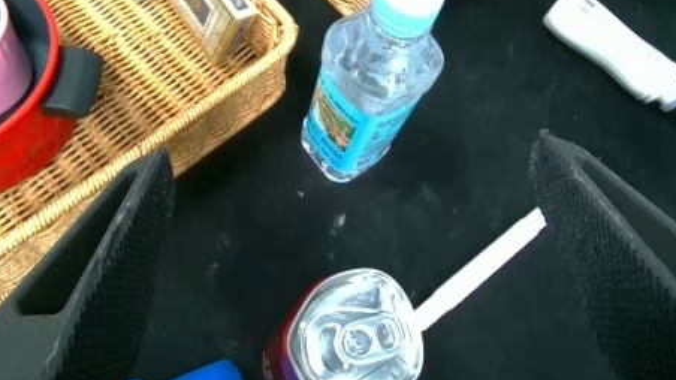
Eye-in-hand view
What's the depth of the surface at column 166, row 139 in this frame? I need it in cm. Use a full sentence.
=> The z-distance from the camera to the surface at column 166, row 139 is 28.7 cm.
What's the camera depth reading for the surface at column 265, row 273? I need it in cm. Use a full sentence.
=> The camera is separated from the surface at column 265, row 273 by 33.3 cm.
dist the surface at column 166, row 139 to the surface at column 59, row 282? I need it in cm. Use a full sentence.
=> The actual distance between the surface at column 166, row 139 and the surface at column 59, row 282 is close to 22.3 cm.
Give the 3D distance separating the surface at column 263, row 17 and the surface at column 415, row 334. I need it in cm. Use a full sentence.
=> The 3D distance between the surface at column 263, row 17 and the surface at column 415, row 334 comes to 24.5 cm.
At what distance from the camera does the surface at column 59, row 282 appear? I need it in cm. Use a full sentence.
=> The camera sees the surface at column 59, row 282 at a depth of 7.7 cm.
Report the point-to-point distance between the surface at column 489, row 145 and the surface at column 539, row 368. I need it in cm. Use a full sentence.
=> The distance separating the surface at column 489, row 145 and the surface at column 539, row 368 is roughly 17.3 cm.
